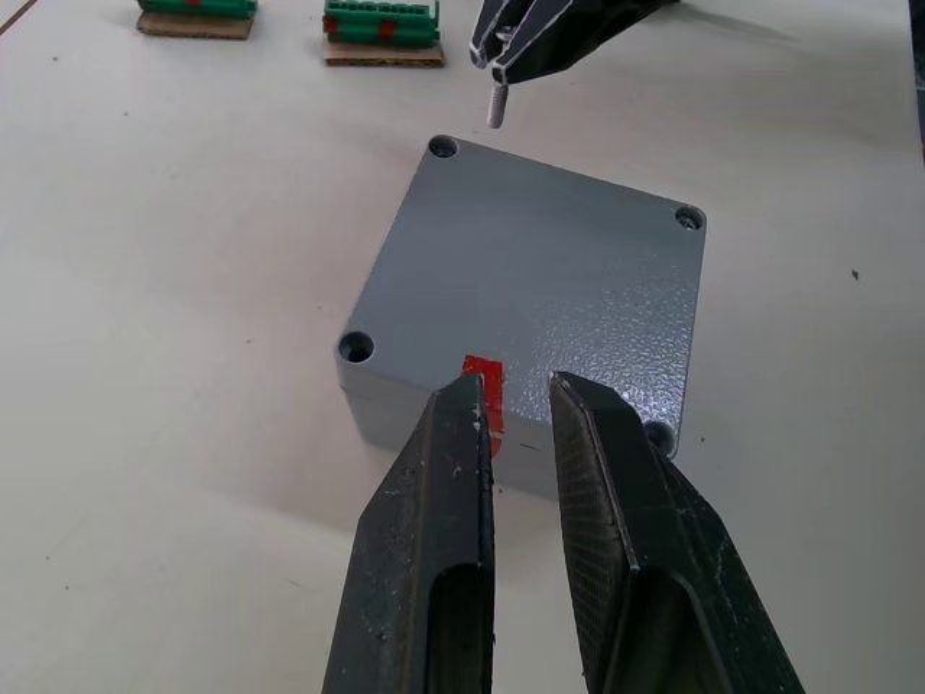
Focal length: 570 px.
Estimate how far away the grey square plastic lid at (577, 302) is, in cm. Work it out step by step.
True size: about 7.7 cm
Edges: (380, 251), (692, 333)
Size in pixels = sqrt((692 - 380)^2 + (333 - 251)^2) = 323 px
Distance from the camera = focal length * true size / size in pixels = 570 * 7.7 / 323 = 13.6 cm
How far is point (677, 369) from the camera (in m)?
0.130
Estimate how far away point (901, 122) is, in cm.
26.1
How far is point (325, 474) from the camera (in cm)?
16.3
